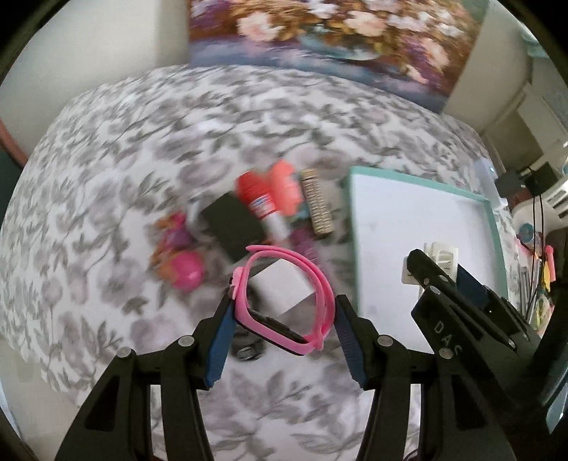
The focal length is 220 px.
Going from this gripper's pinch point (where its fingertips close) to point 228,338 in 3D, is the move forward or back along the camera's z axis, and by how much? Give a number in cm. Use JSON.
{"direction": "back", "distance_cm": 3.8}

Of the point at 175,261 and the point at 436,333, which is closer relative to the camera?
the point at 436,333

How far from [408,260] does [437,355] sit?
0.103 meters

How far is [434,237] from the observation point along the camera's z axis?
0.245 m

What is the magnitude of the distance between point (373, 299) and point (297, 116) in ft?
0.906

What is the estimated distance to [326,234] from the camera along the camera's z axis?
22.2 centimetres

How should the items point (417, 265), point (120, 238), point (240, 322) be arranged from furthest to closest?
point (120, 238) → point (417, 265) → point (240, 322)

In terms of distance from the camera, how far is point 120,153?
0.250 meters

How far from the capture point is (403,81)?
31.7cm

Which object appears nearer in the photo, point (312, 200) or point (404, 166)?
point (312, 200)

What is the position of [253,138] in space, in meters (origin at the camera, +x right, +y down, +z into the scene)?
(-0.040, -0.142, 0.270)

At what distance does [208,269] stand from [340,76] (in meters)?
0.447

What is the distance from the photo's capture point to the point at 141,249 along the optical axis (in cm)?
21.2

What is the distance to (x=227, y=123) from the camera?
277 mm

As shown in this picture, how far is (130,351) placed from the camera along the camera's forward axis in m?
0.061

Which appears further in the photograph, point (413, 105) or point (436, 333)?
point (413, 105)

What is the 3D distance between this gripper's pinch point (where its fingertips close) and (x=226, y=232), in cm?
8.0

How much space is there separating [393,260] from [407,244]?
33mm

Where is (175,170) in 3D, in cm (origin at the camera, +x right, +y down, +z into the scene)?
(-13.9, -9.5, 24.7)

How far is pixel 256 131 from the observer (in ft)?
0.900

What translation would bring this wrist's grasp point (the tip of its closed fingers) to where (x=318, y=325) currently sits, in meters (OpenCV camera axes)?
(0.020, 0.010, -0.018)

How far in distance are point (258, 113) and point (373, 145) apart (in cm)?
18.2

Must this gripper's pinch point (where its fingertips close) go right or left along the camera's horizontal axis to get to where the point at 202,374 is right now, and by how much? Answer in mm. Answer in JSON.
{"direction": "left", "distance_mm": 27}

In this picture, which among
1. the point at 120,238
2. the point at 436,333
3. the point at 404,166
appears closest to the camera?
the point at 436,333

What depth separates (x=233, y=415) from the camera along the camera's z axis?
0.548 ft

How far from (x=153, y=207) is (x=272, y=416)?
10.69 inches

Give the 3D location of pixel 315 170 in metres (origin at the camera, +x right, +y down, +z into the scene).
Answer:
(0.040, -0.093, 0.262)
